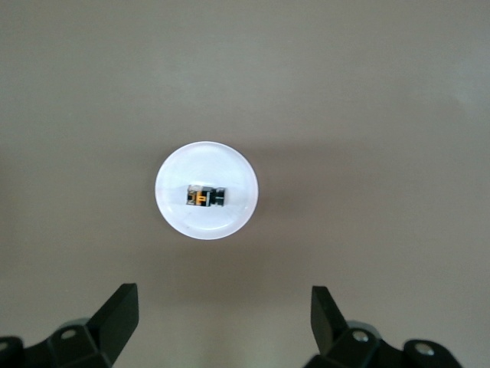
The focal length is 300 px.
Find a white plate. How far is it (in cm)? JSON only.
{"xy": [210, 164], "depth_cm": 53.9}
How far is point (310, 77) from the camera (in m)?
0.516
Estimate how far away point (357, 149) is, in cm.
55.1
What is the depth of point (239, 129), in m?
0.532
